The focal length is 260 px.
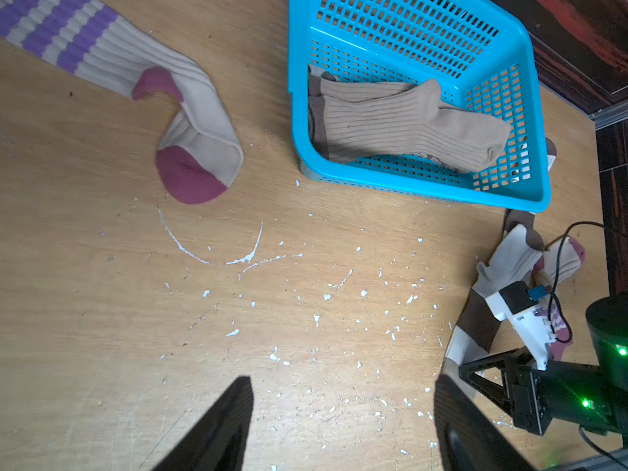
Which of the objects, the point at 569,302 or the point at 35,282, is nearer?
the point at 35,282

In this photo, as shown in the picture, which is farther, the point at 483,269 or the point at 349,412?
the point at 483,269

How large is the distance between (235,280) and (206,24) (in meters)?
0.269

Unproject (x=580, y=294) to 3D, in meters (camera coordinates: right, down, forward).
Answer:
(0.568, 0.117, 0.517)

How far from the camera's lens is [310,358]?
297 mm

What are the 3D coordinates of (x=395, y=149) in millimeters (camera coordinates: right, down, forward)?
(109, -107, 345)

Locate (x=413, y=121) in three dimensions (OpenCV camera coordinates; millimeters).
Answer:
(131, -139, 336)

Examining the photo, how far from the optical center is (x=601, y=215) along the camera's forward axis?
594mm

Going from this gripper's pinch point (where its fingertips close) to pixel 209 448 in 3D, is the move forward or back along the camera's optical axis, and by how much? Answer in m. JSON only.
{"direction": "back", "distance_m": 0.023}

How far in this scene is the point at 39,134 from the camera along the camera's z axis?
0.241 metres

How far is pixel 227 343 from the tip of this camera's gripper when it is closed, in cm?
20.4

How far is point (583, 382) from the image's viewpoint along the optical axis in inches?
9.42

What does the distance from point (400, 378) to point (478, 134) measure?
0.330 m

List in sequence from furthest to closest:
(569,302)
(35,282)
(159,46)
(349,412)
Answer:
(569,302), (349,412), (159,46), (35,282)

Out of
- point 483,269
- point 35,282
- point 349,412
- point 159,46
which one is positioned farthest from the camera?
point 483,269

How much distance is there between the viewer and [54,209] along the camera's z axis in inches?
9.36

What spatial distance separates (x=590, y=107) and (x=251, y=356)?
97.2cm

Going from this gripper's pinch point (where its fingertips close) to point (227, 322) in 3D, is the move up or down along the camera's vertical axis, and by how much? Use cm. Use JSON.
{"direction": "down", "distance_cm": 3.1}

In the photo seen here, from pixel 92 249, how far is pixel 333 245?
0.230 m

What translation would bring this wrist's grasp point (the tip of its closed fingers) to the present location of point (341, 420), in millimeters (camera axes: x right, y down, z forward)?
(25, 148, 205)

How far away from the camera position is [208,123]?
0.278m

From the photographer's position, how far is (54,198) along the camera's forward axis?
0.783 feet

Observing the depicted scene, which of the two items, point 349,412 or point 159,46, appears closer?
point 159,46

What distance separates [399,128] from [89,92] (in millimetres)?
325

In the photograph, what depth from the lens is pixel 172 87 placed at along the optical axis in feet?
0.816

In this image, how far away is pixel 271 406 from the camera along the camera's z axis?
0.907 feet

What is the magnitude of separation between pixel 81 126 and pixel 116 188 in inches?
2.29
